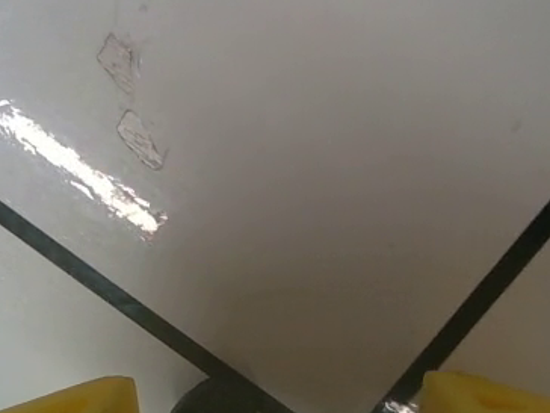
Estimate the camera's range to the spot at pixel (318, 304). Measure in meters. Close to 0.104m.
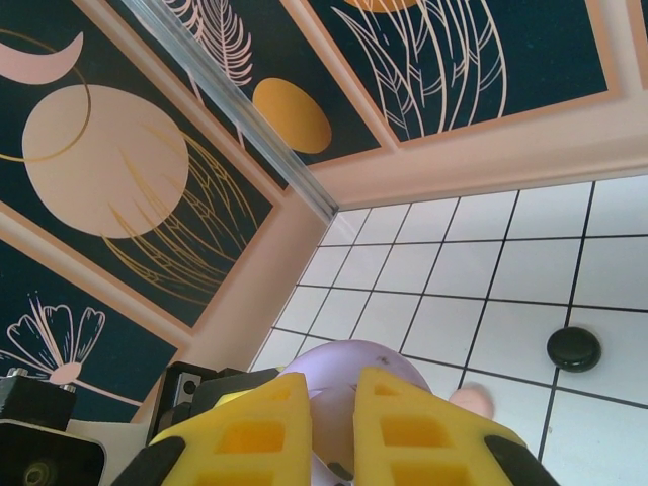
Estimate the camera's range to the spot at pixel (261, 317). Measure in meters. Close to 0.831m.
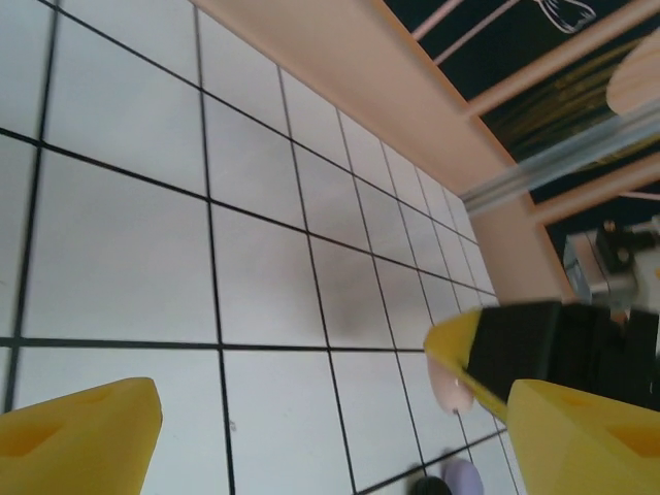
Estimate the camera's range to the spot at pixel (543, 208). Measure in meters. Close to 0.771m.
